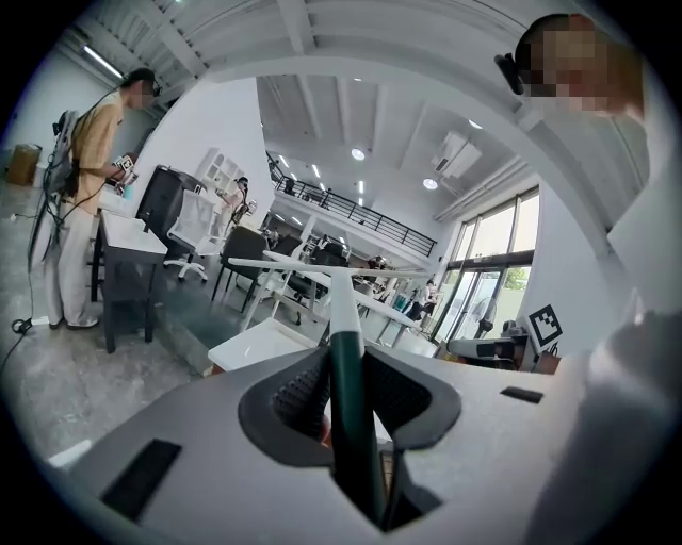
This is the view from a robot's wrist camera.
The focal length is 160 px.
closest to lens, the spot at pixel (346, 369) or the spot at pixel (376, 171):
The spot at pixel (346, 369)
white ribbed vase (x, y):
No white ribbed vase in this image
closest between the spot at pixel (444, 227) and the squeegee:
The squeegee
